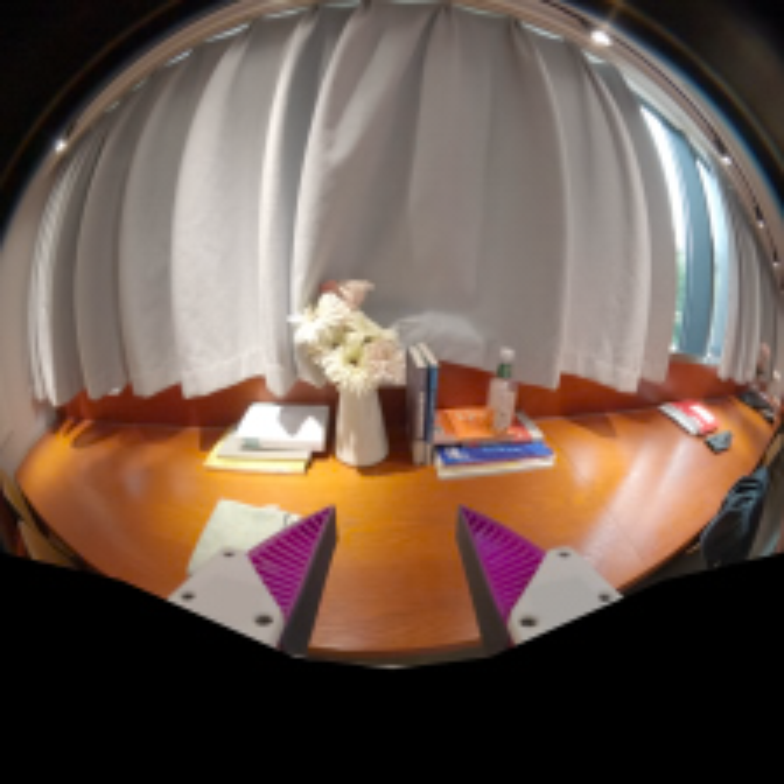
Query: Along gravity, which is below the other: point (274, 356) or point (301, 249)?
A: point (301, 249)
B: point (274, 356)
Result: B
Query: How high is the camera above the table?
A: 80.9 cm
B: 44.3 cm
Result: B
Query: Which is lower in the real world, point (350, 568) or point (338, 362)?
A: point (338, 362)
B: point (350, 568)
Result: B
